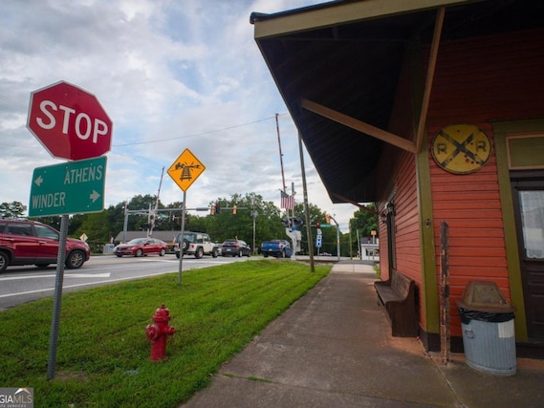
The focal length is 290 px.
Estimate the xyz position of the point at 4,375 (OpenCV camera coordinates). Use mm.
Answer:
(-2385, 1527, 2617)

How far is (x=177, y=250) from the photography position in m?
21.0

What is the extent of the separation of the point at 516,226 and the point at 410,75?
2.47m

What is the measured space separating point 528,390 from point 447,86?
3.66 m

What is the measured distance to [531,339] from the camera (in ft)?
11.0

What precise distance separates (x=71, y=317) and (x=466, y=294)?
5.43 m

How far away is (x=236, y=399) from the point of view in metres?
2.43

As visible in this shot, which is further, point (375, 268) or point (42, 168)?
point (375, 268)

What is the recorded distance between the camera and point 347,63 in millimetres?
4315

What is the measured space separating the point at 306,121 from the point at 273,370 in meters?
4.22

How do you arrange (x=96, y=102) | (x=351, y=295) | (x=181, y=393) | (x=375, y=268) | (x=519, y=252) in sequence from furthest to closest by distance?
(x=375, y=268)
(x=351, y=295)
(x=519, y=252)
(x=96, y=102)
(x=181, y=393)

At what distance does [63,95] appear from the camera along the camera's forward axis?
2708 mm

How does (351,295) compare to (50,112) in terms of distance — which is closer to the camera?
(50,112)

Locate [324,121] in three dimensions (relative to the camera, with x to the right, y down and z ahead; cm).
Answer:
(106, -165, 576)

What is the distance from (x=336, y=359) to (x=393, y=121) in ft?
15.6

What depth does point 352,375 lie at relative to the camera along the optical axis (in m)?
2.91

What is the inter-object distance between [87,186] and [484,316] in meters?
4.24

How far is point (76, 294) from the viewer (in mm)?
5569

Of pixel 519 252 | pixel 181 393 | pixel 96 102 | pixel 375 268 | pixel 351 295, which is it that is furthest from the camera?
pixel 375 268

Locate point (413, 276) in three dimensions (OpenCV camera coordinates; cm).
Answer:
(227, 116, 454)

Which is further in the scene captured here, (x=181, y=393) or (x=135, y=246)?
(x=135, y=246)

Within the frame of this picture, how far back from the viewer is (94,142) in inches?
116

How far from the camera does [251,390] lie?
259cm
